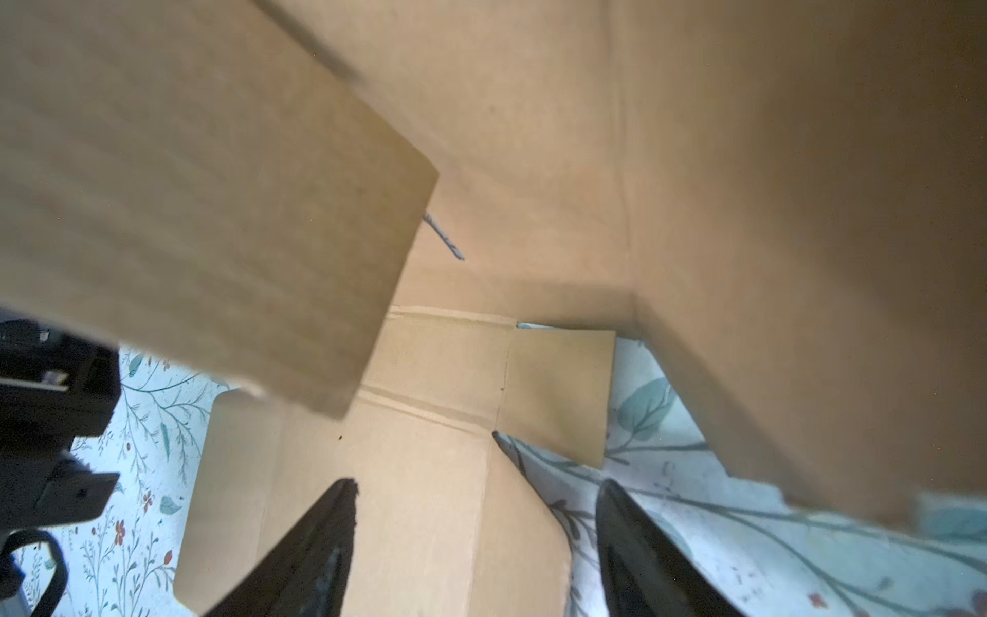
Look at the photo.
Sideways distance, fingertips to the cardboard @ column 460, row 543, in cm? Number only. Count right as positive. -0.5
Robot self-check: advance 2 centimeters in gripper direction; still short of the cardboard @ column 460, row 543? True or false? True.
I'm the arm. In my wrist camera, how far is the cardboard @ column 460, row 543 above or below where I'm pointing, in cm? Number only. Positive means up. -7.4
